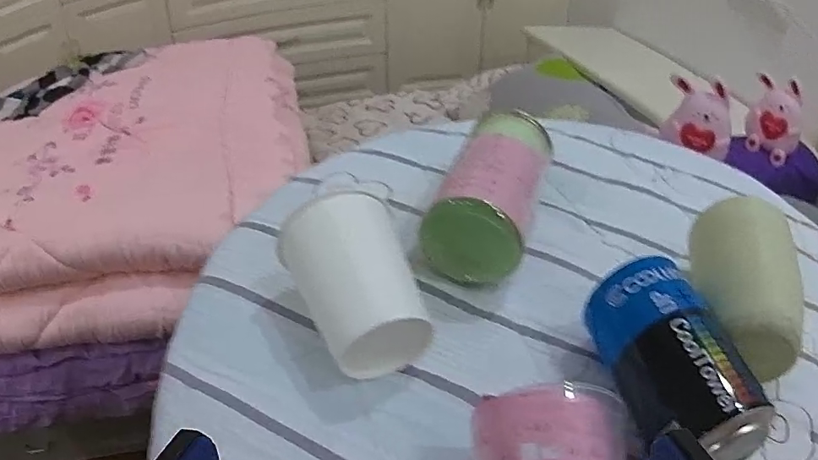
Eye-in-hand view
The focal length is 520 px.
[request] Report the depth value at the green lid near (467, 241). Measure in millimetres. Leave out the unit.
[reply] 311
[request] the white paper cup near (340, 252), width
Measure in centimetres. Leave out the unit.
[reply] 5.8
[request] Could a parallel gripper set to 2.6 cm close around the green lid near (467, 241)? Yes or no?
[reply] No
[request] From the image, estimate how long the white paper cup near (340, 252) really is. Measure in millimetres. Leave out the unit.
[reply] 102
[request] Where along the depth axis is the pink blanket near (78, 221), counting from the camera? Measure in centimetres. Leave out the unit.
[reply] 63.6
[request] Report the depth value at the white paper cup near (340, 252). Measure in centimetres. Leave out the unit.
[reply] 26.5
